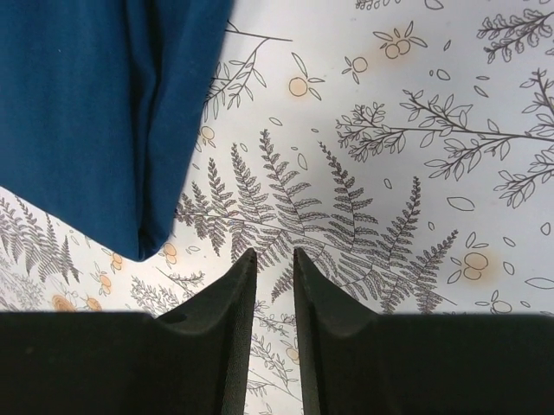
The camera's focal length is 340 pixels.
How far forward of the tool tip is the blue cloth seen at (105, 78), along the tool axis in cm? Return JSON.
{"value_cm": 6.3}

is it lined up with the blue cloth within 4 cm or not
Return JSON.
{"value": false}

